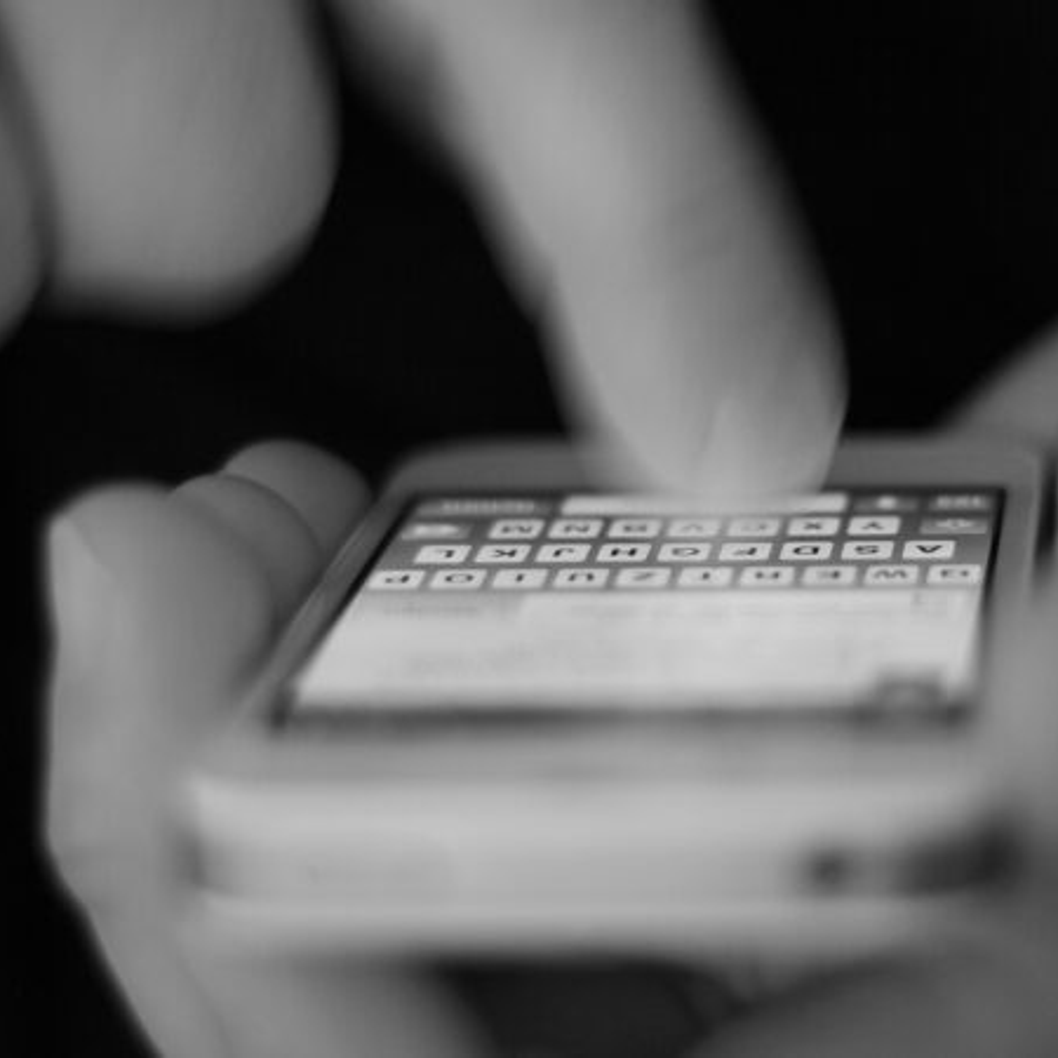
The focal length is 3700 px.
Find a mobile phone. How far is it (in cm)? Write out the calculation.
Pixel: (628, 715)
Edges: (184, 800), (1023, 596)
Size in the image = sqrt((1023 - 184)^2 + (800 - 596)^2) = 863 px
Physical size: about 6.1 cm
Distance from the camera = focal length * physical size / size in the image = 3700 * 6.1 / 863 = 26.2 cm
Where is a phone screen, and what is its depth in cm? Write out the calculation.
Pixel: (659, 607)
Edges: (313, 650), (983, 593)
Size in the image = sqrt((983 - 313)^2 + (650 - 593)^2) = 672 px
Physical size: about 5.2 cm
Distance from the camera = focal length * physical size / size in the image = 3700 * 5.2 / 672 = 28.6 cm
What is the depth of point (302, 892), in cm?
24.9
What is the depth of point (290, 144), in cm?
29.7
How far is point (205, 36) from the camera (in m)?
0.293
